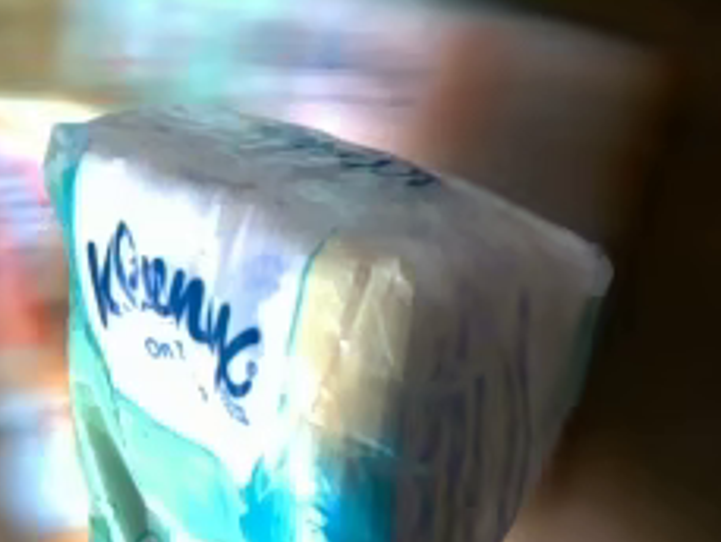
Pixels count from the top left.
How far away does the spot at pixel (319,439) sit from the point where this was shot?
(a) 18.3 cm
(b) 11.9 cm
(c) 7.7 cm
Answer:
(c) 7.7 cm
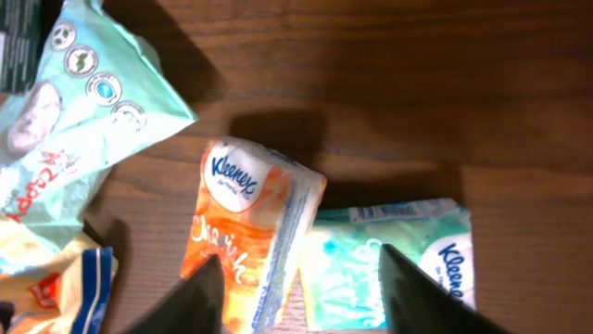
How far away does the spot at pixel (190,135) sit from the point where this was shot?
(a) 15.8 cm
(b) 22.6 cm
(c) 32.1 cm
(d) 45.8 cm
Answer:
(a) 15.8 cm
